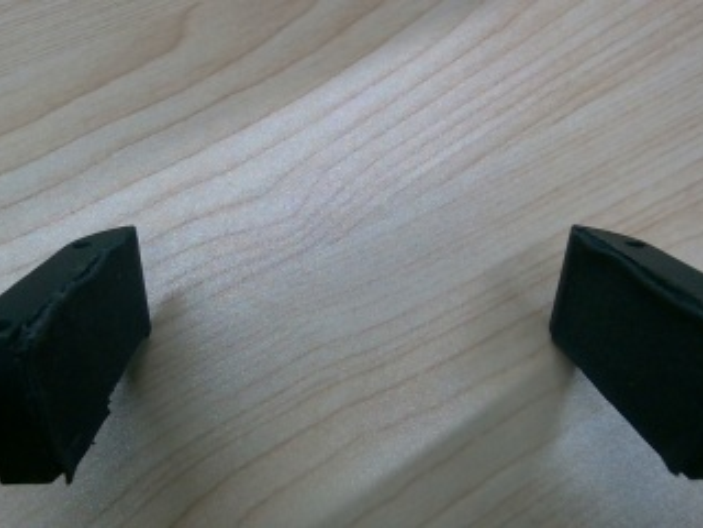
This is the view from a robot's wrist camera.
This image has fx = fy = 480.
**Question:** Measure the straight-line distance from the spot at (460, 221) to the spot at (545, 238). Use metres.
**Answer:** 0.020 metres or so.

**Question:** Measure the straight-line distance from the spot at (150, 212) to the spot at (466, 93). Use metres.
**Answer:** 0.088 metres or so.

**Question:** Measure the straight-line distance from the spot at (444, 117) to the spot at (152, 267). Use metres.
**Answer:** 0.082 metres or so.

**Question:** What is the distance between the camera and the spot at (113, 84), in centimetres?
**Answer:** Roughly 12.3 centimetres.

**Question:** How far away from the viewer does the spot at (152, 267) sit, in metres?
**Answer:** 0.104 metres or so.

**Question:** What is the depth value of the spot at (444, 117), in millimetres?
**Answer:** About 126 millimetres from the camera.

